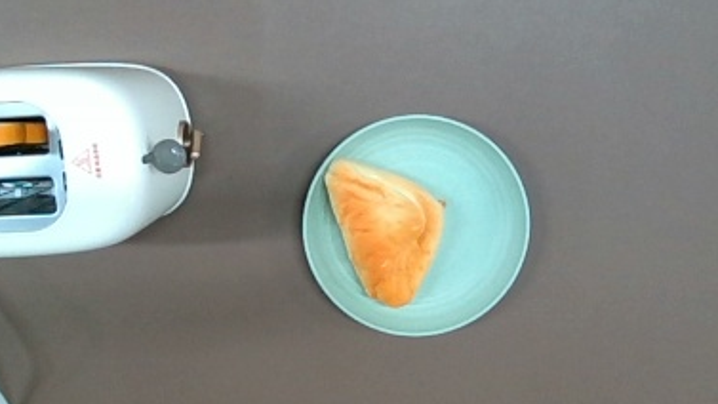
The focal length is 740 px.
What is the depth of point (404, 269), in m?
0.640
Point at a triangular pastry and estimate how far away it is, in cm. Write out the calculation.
Location: (389, 220)
Edge pixels: (333, 211), (433, 258)
Apparent span = sqrt((433 - 333)**2 + (258 - 211)**2) = 110 px
Actual span ~ 9.8 cm
Depth = focal length * actual span / apparent span = 740 * 9.8 / 110 = 65.9 cm
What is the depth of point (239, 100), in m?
0.647
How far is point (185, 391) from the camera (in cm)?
69.8
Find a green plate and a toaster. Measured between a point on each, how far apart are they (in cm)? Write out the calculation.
Green plate: pixel (440, 153), depth ~ 64.6 cm
Toaster: pixel (59, 157), depth ~ 50.0 cm
Difference across the image ~ 27.6 cm
Depth difference = 64.6 - 50.0 = 14.6 cm
Distance = sqrt(difference across the image**2 + depth difference**2) = sqrt(27.6**2 + 14.6**2) = 31.2 cm
